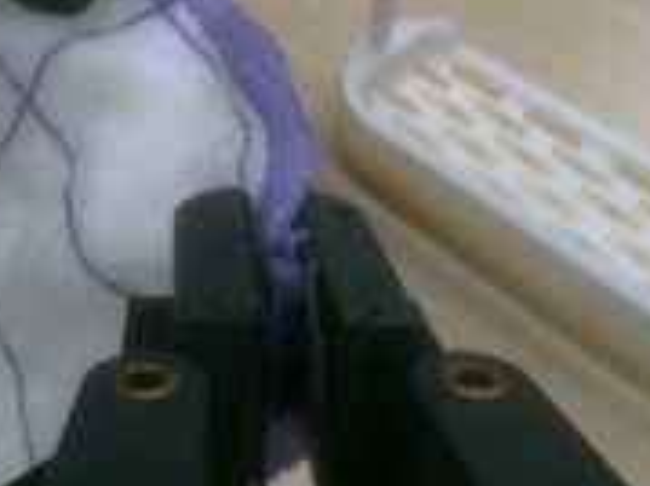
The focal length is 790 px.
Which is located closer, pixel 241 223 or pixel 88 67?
pixel 241 223

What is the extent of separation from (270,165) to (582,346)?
173mm

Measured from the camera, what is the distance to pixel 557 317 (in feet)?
0.851

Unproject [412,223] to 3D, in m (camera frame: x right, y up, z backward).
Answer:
(0.028, 0.007, -0.276)

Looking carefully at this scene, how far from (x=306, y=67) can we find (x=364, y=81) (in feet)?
0.143

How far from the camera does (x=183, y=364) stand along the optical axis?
0.071m

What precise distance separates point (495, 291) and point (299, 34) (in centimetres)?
13.5

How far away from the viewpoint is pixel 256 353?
0.079m

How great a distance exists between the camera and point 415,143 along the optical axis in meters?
0.265

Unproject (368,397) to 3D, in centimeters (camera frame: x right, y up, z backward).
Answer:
(0.4, -1.5, -8.0)

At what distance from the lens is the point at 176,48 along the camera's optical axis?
0.452 feet

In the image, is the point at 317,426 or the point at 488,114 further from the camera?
the point at 488,114

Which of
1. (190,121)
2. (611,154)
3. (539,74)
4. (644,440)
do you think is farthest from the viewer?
(539,74)

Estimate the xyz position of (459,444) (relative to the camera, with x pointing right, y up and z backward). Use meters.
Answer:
(0.010, -0.016, -0.065)

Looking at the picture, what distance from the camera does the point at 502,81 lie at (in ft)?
0.979

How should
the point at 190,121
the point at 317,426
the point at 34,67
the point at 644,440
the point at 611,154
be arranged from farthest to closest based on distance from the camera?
the point at 611,154 > the point at 644,440 > the point at 34,67 > the point at 190,121 > the point at 317,426

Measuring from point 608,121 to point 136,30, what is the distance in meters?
0.221

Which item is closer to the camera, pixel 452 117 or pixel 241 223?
pixel 241 223

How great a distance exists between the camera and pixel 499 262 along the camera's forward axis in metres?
0.263

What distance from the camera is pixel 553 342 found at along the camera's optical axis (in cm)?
25.8

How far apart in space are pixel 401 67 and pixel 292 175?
198mm

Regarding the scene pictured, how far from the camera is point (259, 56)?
121 mm

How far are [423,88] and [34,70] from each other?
0.174 m
